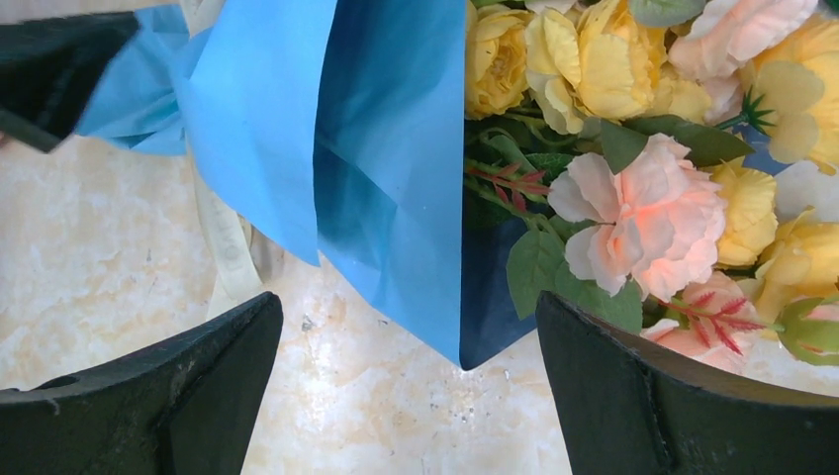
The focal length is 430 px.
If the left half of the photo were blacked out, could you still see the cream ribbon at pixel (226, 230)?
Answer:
no
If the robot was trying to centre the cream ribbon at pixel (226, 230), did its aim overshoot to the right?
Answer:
yes
